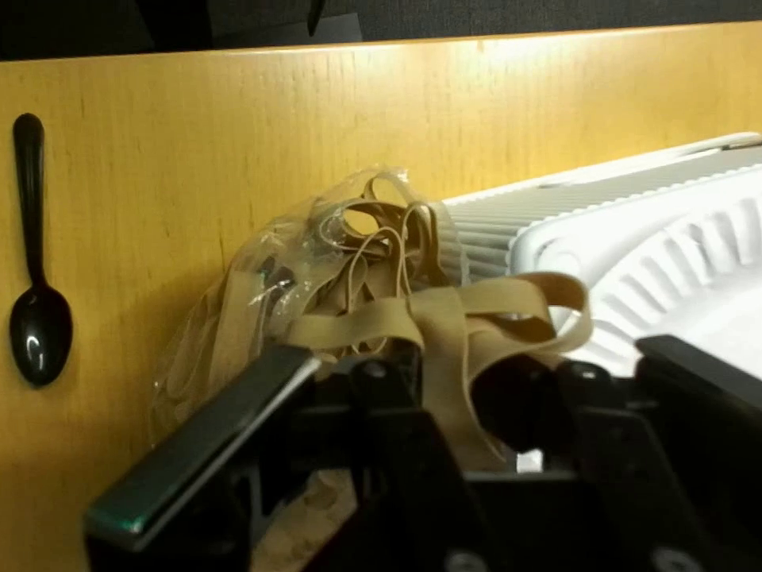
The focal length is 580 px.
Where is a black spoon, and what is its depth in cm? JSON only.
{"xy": [41, 314], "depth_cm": 34.8}
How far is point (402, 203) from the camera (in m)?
0.286
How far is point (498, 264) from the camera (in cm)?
23.5
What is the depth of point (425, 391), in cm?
14.5
